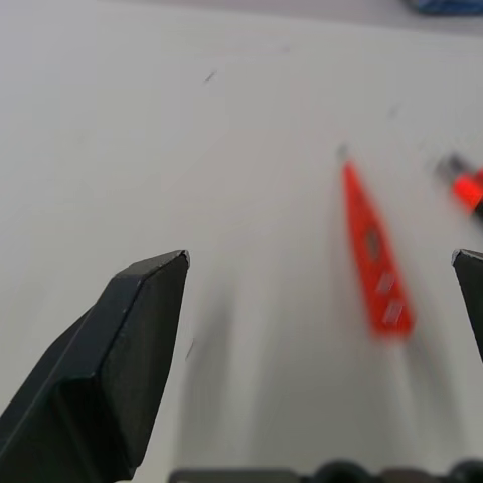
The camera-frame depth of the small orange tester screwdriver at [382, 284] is 16 centimetres.
